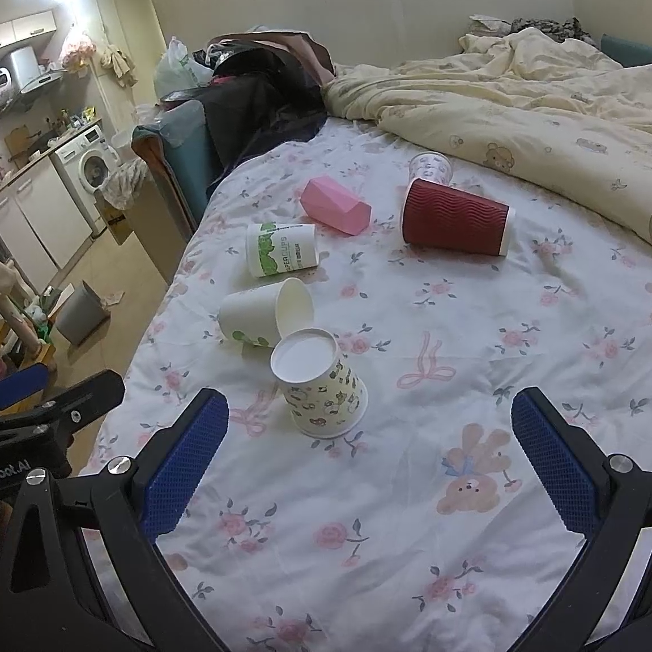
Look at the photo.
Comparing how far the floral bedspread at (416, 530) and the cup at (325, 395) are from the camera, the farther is the cup.
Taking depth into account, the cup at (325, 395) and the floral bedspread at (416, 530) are 12.1 cm apart.
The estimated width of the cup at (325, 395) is 5.6 cm.
